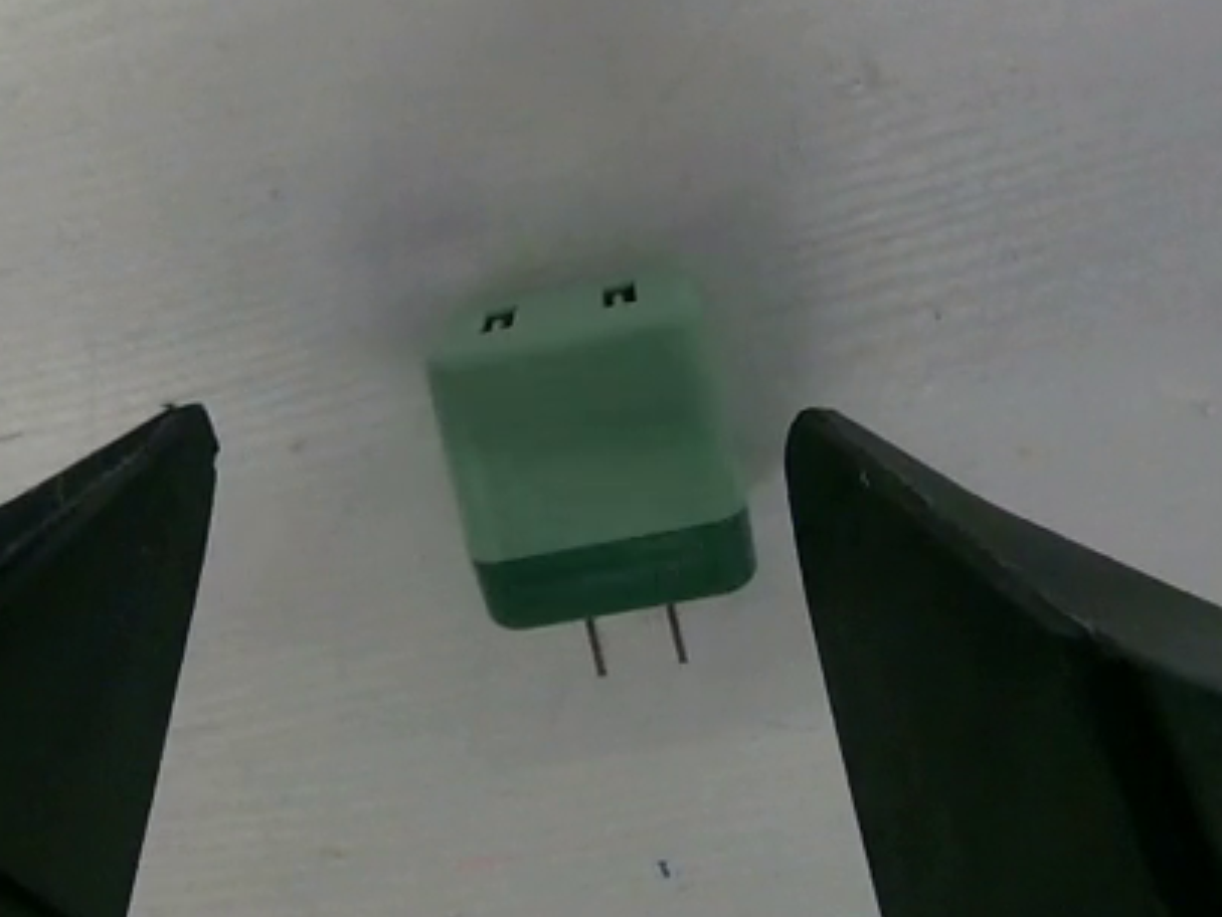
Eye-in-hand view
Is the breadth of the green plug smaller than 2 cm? Nope.
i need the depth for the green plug ~16.4 cm.
